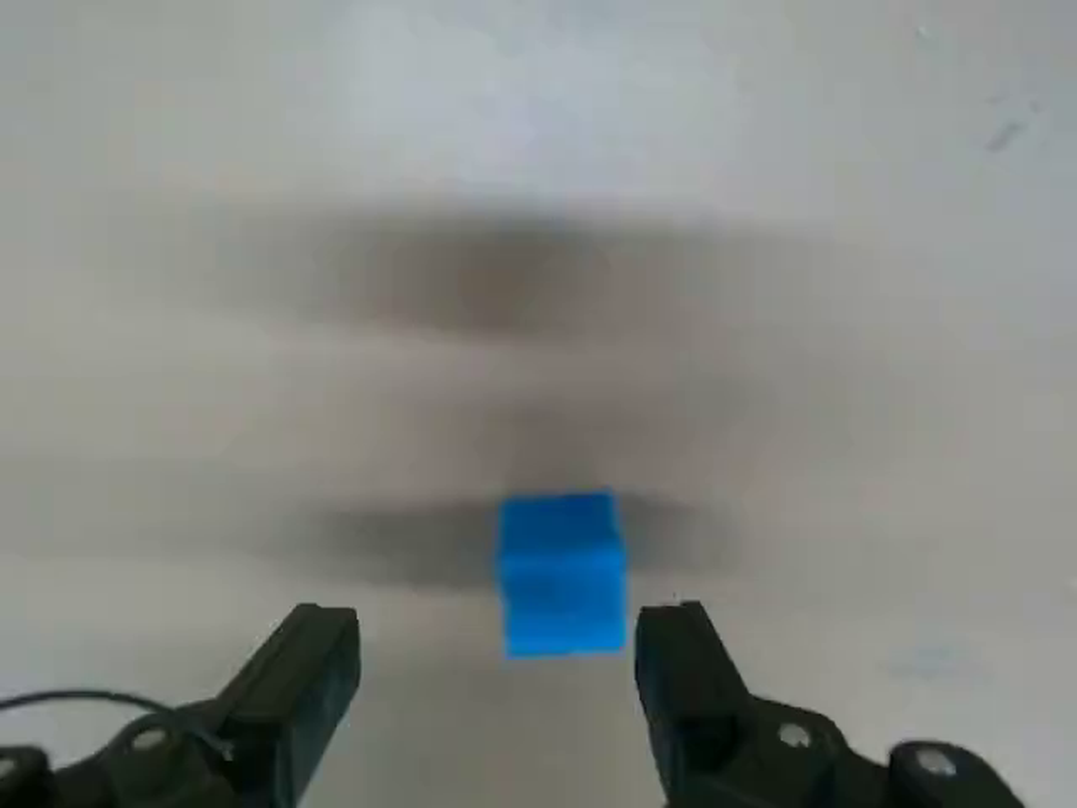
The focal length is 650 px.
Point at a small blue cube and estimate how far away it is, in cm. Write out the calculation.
Position in the image: (562, 564)
Edges: (558, 495), (565, 654)
Span in the image = √((565 − 558)² + (654 − 495)²) = 159 px
Actual span ≈ 4.8 cm
Depth = focal length × actual span / span in the image = 650 × 4.8 / 159 = 19.6 cm
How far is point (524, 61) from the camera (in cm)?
16.9
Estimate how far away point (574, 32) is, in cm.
16.7
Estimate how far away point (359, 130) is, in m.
0.174
